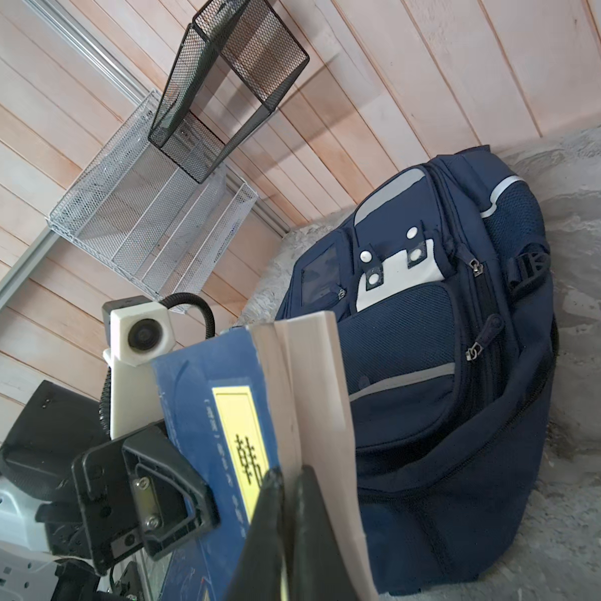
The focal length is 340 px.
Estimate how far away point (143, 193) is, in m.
0.72
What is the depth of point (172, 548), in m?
0.14
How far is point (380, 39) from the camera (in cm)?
45.6
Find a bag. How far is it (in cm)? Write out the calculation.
Position in the image: (430, 278)
Endpoints: (380, 187), (511, 541)
Size in pixels = sqrt((511 - 380)^2 + (541 - 187)^2) = 377 px
Actual size: about 38.8 cm
Distance = focal length * actual size / size in pixels = 340 * 38.8 / 377 = 35.0 cm
